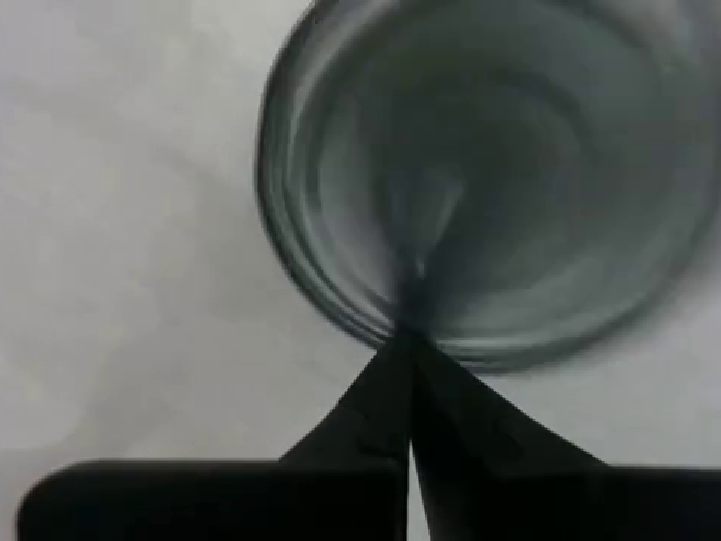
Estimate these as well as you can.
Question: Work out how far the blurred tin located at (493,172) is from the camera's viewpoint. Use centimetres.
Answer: ~13 centimetres

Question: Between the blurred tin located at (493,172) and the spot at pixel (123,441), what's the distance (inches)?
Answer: ~5 inches

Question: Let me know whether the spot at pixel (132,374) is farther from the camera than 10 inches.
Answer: no

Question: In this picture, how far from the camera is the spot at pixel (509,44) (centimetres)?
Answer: ~12 centimetres

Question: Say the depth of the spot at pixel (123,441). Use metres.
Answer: ~0.14 metres

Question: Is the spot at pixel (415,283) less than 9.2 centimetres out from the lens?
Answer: no

